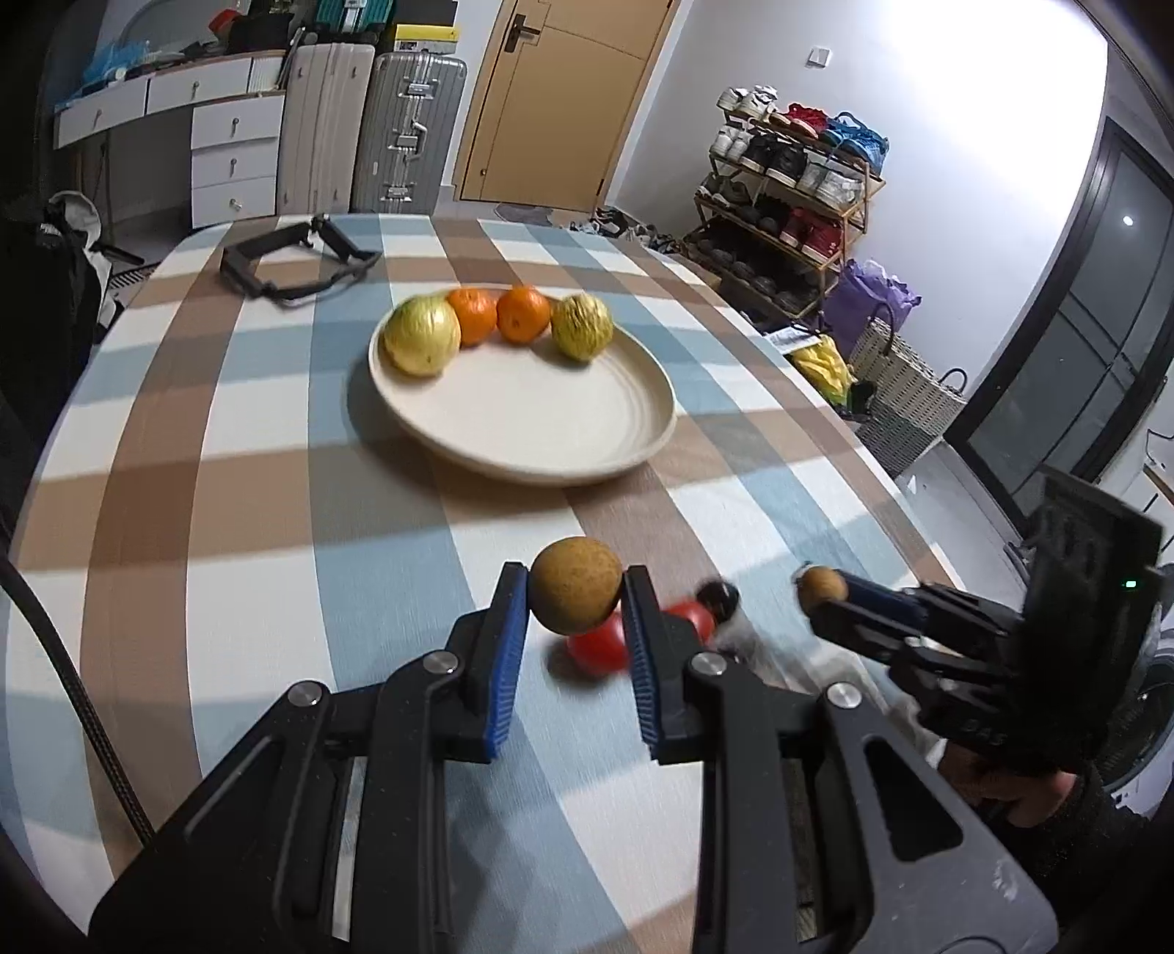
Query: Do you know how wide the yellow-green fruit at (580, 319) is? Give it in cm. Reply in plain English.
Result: The span of the yellow-green fruit at (580, 319) from edge to edge is 4.3 cm.
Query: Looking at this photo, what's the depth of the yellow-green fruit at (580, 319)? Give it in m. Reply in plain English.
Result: The yellow-green fruit at (580, 319) has a depth from the camera of 0.303 m.
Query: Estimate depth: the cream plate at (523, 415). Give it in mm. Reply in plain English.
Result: In this image, the depth of the cream plate at (523, 415) is roughly 272 mm.
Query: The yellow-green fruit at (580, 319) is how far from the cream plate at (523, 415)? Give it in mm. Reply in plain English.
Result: The distance from the cream plate at (523, 415) to the yellow-green fruit at (580, 319) is 84 mm.
